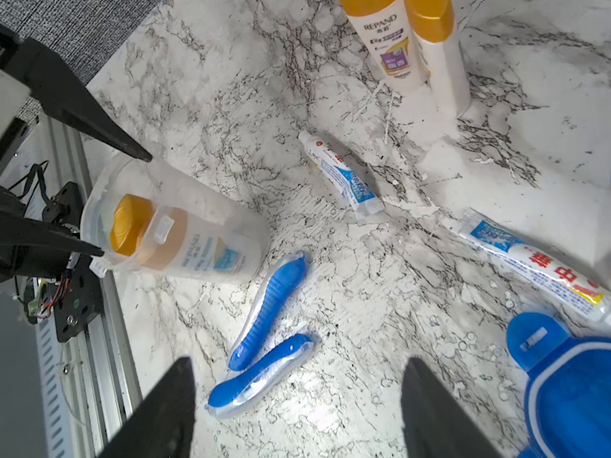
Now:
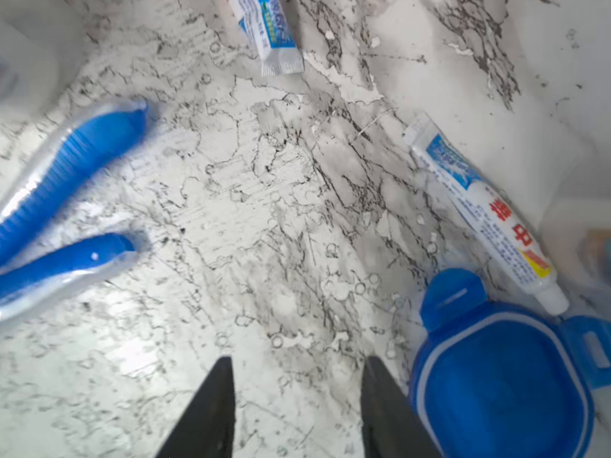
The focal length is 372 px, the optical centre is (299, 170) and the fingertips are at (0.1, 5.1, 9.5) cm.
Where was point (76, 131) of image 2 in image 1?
[272, 277]
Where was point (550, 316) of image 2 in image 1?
out of view
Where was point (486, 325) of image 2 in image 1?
[572, 356]
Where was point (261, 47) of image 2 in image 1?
[353, 204]
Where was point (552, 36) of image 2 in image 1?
[551, 127]
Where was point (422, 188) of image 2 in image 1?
[487, 261]
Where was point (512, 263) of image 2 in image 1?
[569, 298]
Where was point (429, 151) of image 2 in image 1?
[473, 234]
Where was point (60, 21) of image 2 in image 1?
[258, 224]
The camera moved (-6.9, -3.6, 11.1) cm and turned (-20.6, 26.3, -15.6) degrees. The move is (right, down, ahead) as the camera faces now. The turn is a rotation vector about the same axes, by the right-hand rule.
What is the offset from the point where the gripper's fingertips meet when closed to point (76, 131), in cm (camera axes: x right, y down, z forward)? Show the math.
Same point in image 1: (272, 277)
Lens distortion: small, but non-square pixels can throw off triangulation
Estimated depth ≈ 17.0 cm
Right of the camera = (x - centre x) × depth / focal length = (76 - 299) × 17.0 / 372 = -10.2 cm
Down from the camera = (y - centre y) × depth / focal length = (131 - 170) × 17.0 / 372 = -1.8 cm
Offset = (right, down, depth) - fingertips = (-10.2, -1.8, 17.0) - (0.1, 5.1, 9.5) = (-10.3, -6.9, 7.5) cm
Would closing now pinch that exact spot? no
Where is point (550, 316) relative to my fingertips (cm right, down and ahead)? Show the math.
Same point in image 1: out of view, so can't triangulate
Estimated depth ≈ 18.4 cm
Right of the camera ≈ 12.5 cm
Down from the camera ≈ 6.8 cm
Offset = (right, down, depth) - fingertips = (12.5, 6.8, 18.4) - (0.1, 5.1, 9.5) = (12.4, 1.7, 8.9) cm
Would closing now pinch that exact spot? no
